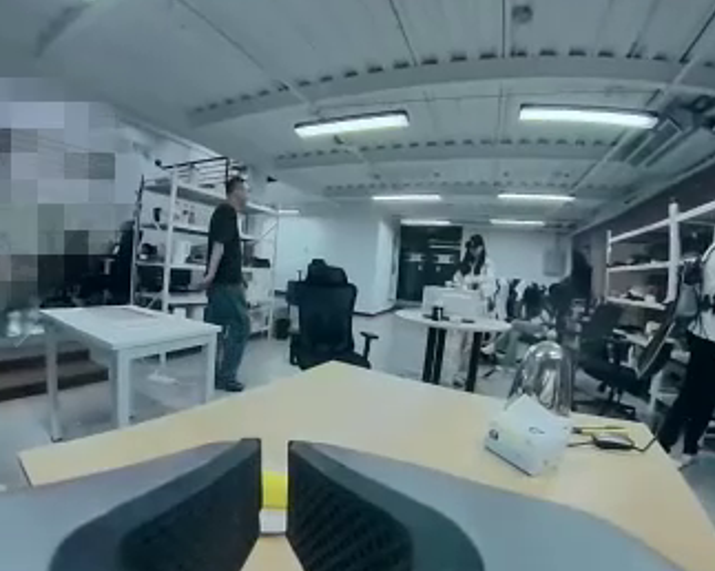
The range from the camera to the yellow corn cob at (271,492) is 0.43 meters.
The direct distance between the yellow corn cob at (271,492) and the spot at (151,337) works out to 0.99 meters.
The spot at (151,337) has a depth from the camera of 1.13 meters.
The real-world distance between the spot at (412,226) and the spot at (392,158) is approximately 1.22 meters.
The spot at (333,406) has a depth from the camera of 0.81 meters.
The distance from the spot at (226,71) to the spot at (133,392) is 2.90 meters.
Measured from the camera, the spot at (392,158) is 4.36 meters away.
